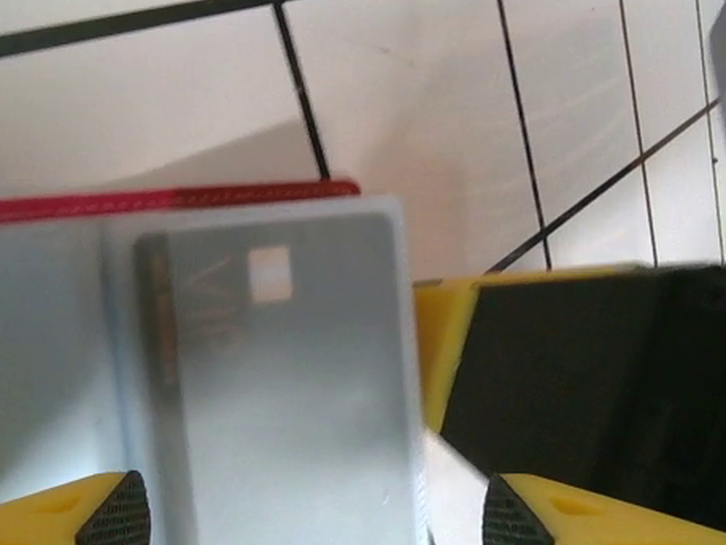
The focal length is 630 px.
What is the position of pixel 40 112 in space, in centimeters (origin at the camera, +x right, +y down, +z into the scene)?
(-6.0, -3.0, 11.1)

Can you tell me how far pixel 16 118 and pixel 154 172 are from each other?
0.094 ft

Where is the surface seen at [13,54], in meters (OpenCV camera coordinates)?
(-0.063, -0.039, 0.108)

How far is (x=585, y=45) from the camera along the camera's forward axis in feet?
0.874

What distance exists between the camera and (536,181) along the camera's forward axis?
24.1 centimetres

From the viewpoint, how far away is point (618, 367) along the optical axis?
0.126m

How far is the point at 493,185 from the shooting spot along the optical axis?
220 millimetres

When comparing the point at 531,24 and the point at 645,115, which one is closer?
the point at 531,24

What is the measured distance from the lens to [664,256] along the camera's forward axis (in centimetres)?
33.7

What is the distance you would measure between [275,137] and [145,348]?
0.061 metres

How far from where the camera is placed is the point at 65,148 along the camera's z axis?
0.115 metres

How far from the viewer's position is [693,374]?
12.4 centimetres

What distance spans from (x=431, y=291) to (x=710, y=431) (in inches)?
2.41

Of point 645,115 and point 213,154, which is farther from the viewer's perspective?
point 645,115

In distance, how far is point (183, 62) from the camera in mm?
132

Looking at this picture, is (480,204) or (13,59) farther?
(480,204)

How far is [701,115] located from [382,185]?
0.274m
